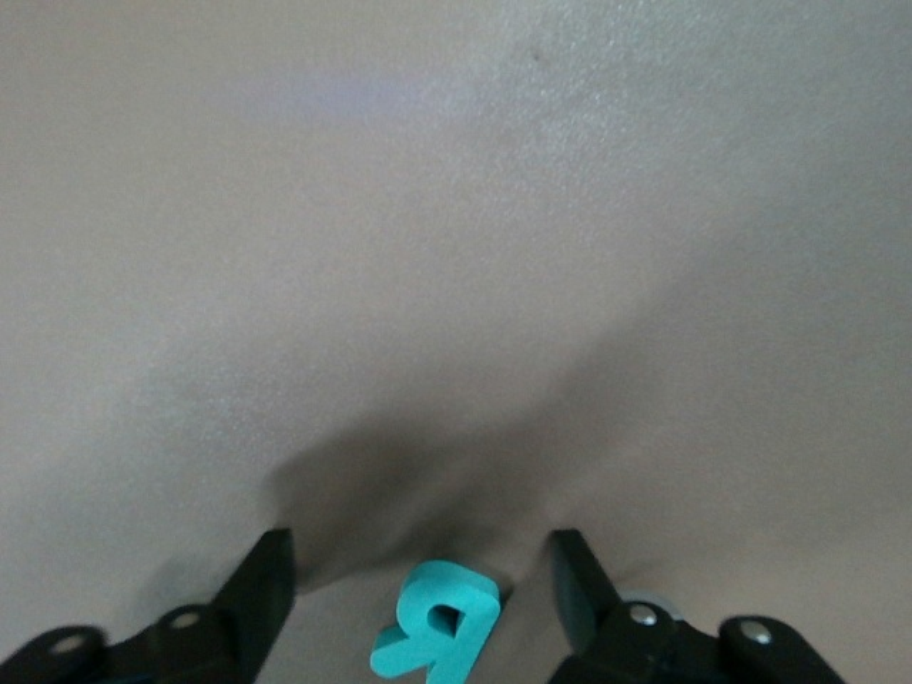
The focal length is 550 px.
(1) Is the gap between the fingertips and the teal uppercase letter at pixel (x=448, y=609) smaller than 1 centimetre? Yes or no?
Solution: No
